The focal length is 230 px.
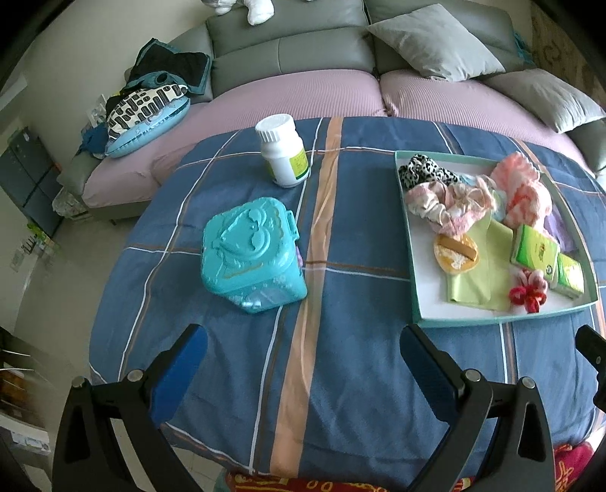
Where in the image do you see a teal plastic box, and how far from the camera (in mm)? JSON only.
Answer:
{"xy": [251, 253], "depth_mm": 169}

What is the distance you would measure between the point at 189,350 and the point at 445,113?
625 millimetres

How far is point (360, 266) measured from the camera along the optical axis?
23.4cm

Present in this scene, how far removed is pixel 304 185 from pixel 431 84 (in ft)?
1.973

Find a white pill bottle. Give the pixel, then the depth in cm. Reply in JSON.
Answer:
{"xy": [281, 152], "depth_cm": 27.6}

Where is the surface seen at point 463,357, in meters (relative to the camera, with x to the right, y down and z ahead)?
(0.147, 0.088, 0.161)

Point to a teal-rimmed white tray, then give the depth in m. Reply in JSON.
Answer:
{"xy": [413, 264], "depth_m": 0.191}

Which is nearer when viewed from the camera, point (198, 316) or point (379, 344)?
point (379, 344)

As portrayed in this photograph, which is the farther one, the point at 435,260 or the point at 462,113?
the point at 462,113

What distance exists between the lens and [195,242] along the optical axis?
307mm

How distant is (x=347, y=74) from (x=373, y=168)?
2.132 ft

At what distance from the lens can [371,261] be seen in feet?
0.769

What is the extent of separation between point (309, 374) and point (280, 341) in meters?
0.043

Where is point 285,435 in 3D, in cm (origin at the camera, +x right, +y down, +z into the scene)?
(-1.5, 15.2, 16.0)

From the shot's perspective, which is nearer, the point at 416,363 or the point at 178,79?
the point at 416,363

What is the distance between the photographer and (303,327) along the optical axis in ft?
0.703

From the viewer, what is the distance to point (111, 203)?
0.856m

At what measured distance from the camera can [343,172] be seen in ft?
1.031

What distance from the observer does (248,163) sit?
37.1 cm

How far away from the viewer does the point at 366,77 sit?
2.135 ft
